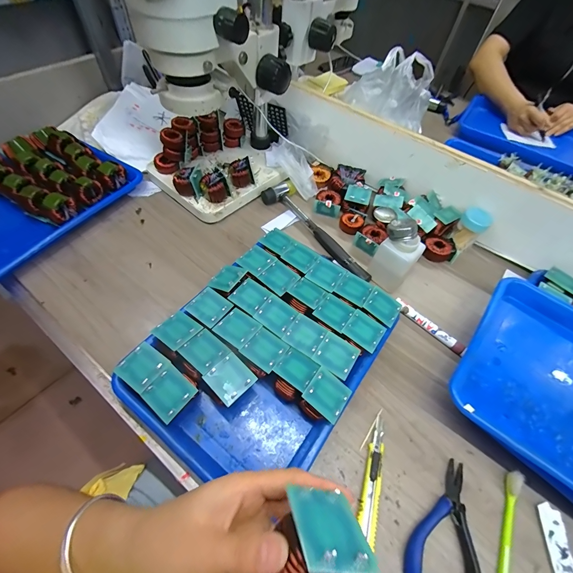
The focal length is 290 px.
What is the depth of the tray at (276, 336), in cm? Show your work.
Endpoints: (367, 281), (183, 464)
Actual size ≈ 34.2 cm
Apparent size = √((367 − 183)² + (464 − 281)²) = 260 px
Depth = focal length × actual size / apparent size = 290 × 34.2 / 260 = 38.1 cm
